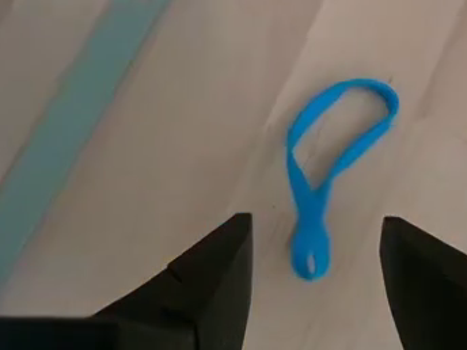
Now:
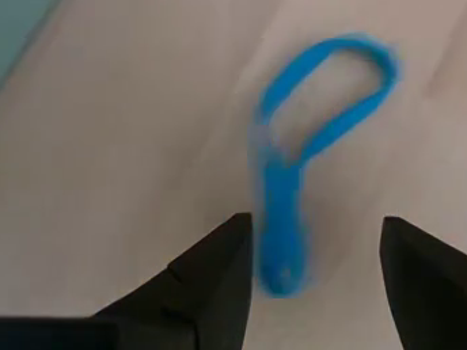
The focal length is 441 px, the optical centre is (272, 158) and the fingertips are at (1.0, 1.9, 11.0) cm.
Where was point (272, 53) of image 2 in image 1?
[295, 93]
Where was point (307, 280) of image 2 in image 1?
[330, 267]
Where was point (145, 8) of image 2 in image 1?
[196, 65]
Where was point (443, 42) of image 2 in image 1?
[429, 76]
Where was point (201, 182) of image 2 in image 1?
[245, 197]
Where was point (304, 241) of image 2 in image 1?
[326, 235]
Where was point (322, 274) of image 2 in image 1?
[341, 263]
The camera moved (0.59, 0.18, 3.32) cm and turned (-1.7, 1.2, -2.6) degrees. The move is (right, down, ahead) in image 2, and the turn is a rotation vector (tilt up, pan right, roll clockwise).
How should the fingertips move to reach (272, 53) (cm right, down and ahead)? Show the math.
Match in image 1: (295, 93)
Lens distortion: small
With the camera's turn undone = (295, 93) rotated by (1.7, -1.2, 2.6) degrees = (289, 81)
Shift in y = 81 - 53 = 28 px
Pixels from centre = 81 - 158 = -77 px
Depth = (focal length × move down - pixels from centre × move ahead) / shift = (441 × 0.18 - (-77) × 3.32) / 28 = (79.38 - (-255.64)) / 28 = 335.02 / 28 = 12.0 cm
Right of the camera = (x - centre x) × depth / focal length = (272 - 272) × 12.0 / 441 = 0.0 cm
Down from the camera = (y - centre y) × depth / focal length = (53 - 158) × 12.0 / 441 = -2.9 cm
From the fingertips = (right, down, depth) - fingertips = (0.0, -2.9, 12.0) - (1.0, 1.9, 11.0) = (-1.0, -4.8, 1.0) cm
Is that point where the fingertips would close? no
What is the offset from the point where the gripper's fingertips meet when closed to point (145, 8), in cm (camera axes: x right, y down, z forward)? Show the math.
Match in image 1: (196, 65)
Lens distortion: small
With the camera's turn undone = (196, 65) rotated by (1.7, -1.2, 2.6) degrees = (191, 47)
Shift in x = 191 - 145 = 46 px
Pixels from centre = 191 - 272 = -81 px
Depth = (focal length × move right - pixels from centre × move ahead) / shift = (441 × 0.59 - (-81) × 3.32) / 46 = (260.19 - (-268.92)) / 46 = 529.11 / 46 = 11.5 cm
Right of the camera = (x - centre x) × depth / focal length = (145 - 272) × 11.5 / 441 = -3.3 cm
Down from the camera = (y - centre y) × depth / focal length = (8 - 158) × 11.5 / 441 = -3.9 cm
From the fingertips = (right, down, depth) - fingertips = (-3.3, -3.9, 11.5) - (1.0, 1.9, 11.0) = (-4.3, -5.8, 0.5) cm
Is that point where the fingertips would close? no
